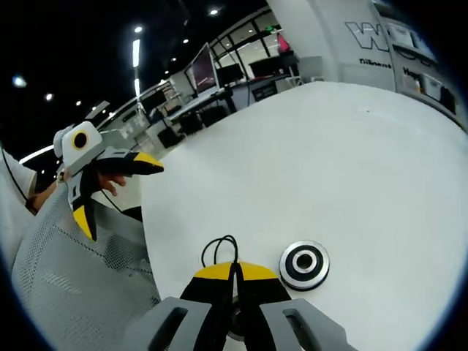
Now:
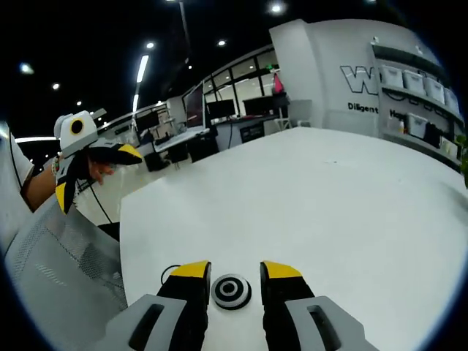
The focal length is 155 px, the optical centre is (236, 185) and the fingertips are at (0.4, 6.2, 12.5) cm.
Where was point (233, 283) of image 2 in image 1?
[310, 253]
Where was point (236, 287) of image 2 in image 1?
[315, 260]
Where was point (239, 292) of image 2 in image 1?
[319, 267]
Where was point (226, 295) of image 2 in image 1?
[301, 271]
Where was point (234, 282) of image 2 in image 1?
[311, 252]
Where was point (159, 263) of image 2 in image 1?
[193, 241]
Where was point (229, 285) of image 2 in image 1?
[304, 257]
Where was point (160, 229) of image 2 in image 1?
[187, 201]
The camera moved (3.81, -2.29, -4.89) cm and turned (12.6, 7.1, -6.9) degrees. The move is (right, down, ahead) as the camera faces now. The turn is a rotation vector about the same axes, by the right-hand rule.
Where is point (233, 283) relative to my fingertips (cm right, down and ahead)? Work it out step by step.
Same point in image 1: (310, 253)
Lens distortion: too large to triangulate
Depth by eye ~ 14.3 cm
Right of the camera ~ -0.3 cm
Down from the camera ~ 10.6 cm
Offset = (right, down, depth) - fingertips = (-0.3, 10.6, 14.3) - (0.4, 6.2, 12.5) = (-0.7, 4.4, 1.8) cm
Would the fingertips close on that exact spot? no
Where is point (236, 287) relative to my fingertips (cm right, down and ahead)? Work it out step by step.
Same point in image 1: (315, 260)
Lens distortion: too large to triangulate
Depth by eye ~ 13.8 cm
Right of the camera ~ 0.1 cm
Down from the camera ~ 10.9 cm
Offset = (right, down, depth) - fingertips = (0.1, 10.9, 13.8) - (0.4, 6.2, 12.5) = (-0.3, 4.7, 1.3) cm
Would the fingertips close on that exact spot? no
